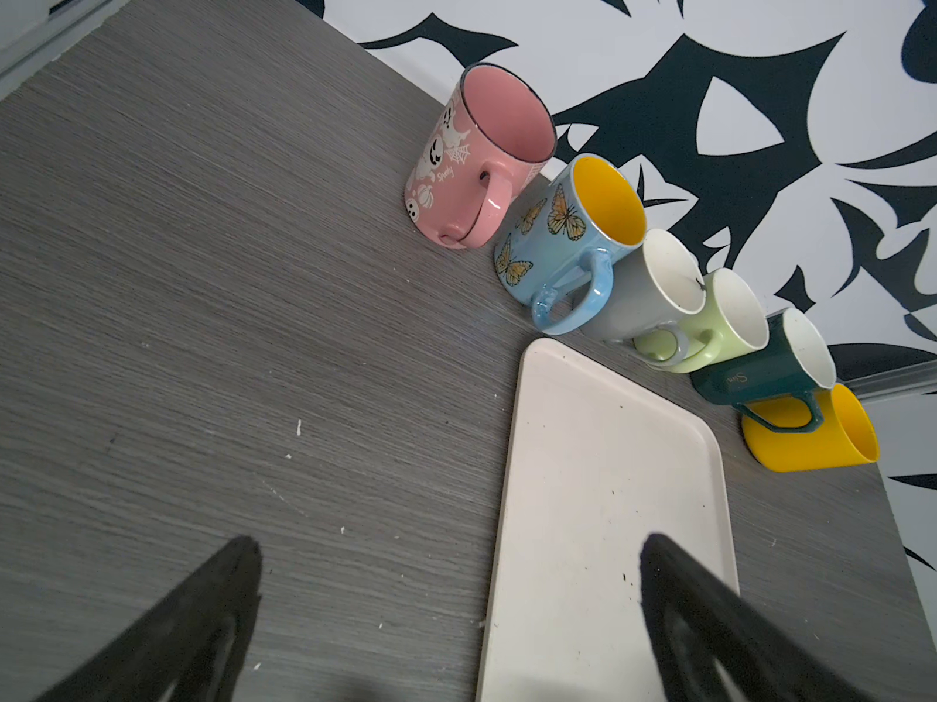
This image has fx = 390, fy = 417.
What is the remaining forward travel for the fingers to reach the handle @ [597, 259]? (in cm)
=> 23 cm
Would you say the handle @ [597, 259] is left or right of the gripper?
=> right
